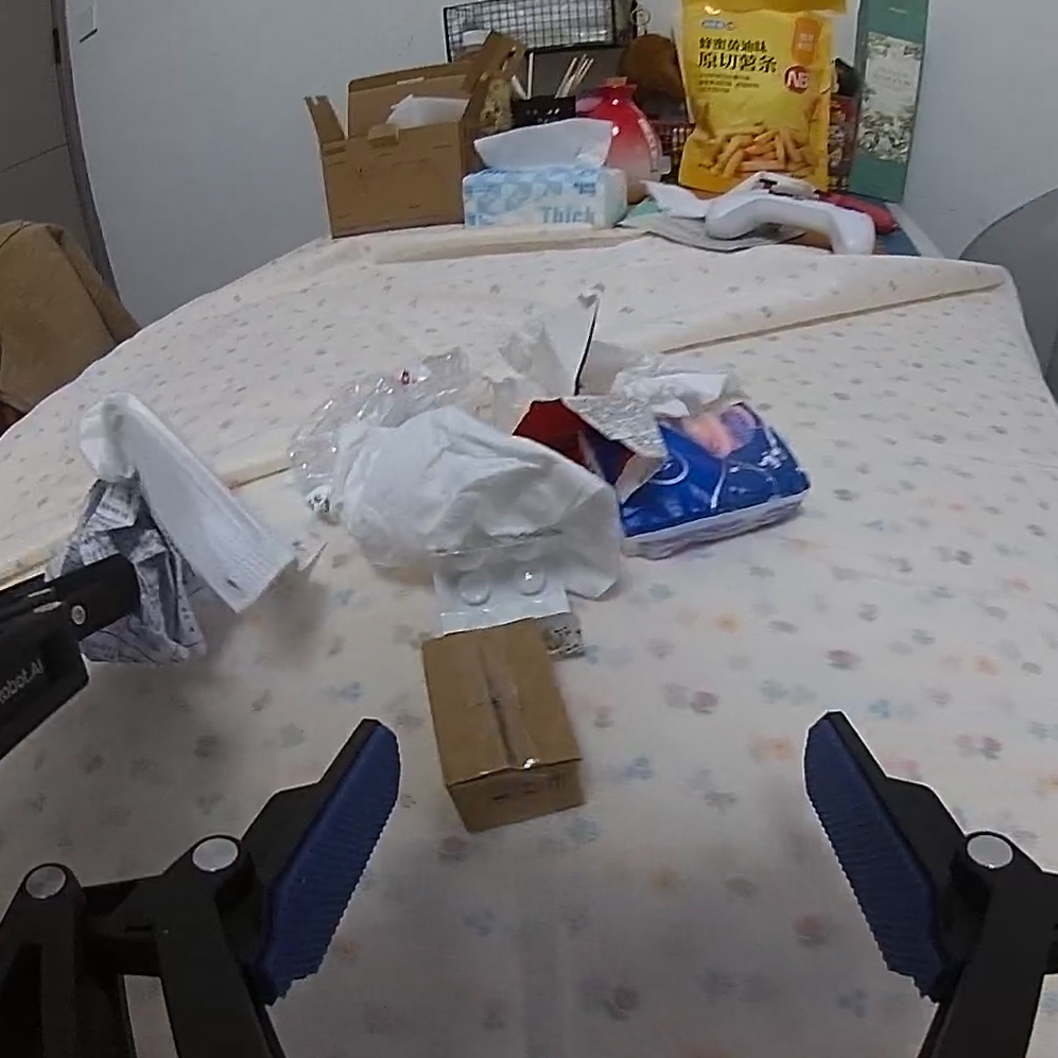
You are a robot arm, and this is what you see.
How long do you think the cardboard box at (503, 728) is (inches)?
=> around 2.0 inches
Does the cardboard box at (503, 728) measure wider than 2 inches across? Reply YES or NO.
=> NO
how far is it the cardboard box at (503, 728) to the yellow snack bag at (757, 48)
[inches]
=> around 31.9 inches
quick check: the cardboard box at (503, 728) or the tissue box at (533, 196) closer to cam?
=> the cardboard box
